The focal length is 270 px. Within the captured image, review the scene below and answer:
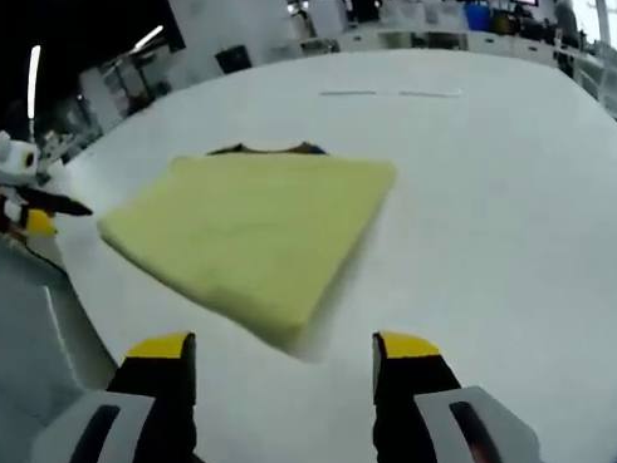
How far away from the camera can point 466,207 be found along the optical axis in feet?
0.66

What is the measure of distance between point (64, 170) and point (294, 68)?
55.28 inches

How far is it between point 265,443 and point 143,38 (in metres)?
6.75

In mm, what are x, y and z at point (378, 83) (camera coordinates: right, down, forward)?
(161, -320, 505)

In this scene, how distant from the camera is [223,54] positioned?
79.21 inches

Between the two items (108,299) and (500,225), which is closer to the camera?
(500,225)

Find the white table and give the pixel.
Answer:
[514, 207]

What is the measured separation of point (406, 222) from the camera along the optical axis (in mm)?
208

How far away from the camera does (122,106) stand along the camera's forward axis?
4.98 metres

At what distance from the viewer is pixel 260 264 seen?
0.645 ft

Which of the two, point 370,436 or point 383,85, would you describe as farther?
point 383,85

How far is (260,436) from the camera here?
11.6 cm

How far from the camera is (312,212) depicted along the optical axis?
234 mm

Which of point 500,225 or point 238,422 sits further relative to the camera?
point 500,225

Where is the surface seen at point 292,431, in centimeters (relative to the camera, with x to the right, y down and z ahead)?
(-0.6, 11.0, 11.6)

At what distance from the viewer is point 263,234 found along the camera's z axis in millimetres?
228

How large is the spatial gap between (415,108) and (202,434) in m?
0.47

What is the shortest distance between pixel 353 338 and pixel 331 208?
0.382ft
